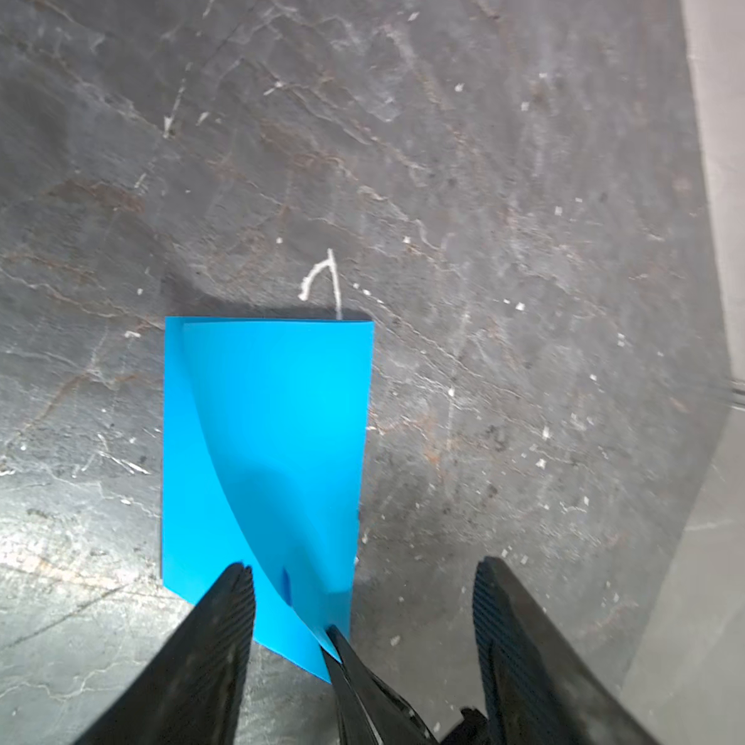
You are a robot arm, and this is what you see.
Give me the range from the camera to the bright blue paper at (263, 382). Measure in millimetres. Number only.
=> 181
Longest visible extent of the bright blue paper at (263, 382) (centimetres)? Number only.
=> 14.3
